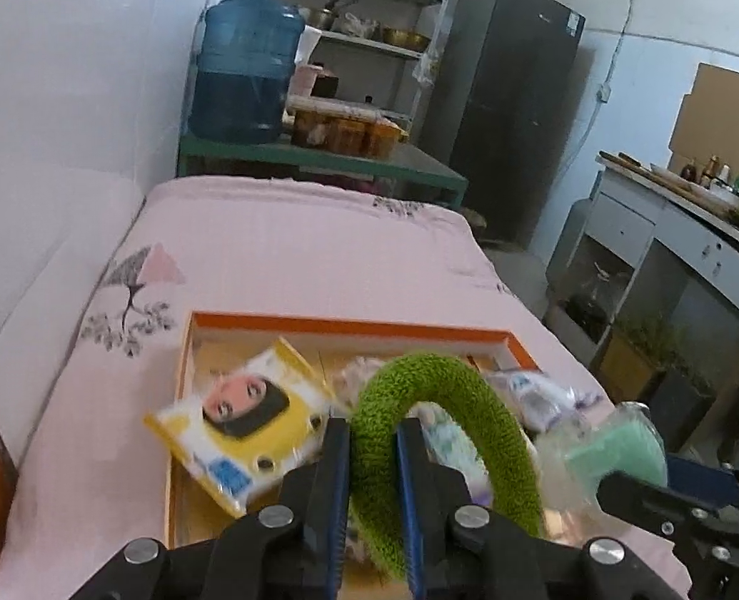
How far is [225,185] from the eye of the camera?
26.36 inches

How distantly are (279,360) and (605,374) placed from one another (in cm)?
143.8

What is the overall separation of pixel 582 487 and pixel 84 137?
45.8 cm

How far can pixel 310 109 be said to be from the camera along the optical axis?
1102 mm

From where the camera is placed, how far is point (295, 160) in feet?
3.61

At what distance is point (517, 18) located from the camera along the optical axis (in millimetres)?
1789

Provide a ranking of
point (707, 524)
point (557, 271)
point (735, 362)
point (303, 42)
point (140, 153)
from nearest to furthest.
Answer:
point (707, 524) < point (140, 153) < point (735, 362) < point (303, 42) < point (557, 271)

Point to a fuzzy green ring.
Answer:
[455,390]

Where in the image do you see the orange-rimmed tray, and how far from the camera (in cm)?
(352, 325), 37.1 cm

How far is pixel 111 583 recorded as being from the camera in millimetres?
50

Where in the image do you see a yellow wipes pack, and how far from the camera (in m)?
(238, 419), 0.234 m

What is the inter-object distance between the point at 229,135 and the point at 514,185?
1765 mm

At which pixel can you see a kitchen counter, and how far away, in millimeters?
[737,241], 916 millimeters

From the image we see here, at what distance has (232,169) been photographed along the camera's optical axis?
1139 mm

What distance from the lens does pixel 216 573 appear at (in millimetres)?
56

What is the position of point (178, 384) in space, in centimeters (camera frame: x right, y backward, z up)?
(-12.1, -25.7, -5.3)

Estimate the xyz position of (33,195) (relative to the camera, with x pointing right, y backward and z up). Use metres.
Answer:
(-0.239, -0.239, 0.078)

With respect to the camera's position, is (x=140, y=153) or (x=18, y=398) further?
(x=140, y=153)

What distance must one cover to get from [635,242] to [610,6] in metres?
1.66

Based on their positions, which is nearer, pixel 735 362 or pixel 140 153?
pixel 140 153

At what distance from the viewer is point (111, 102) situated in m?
0.38
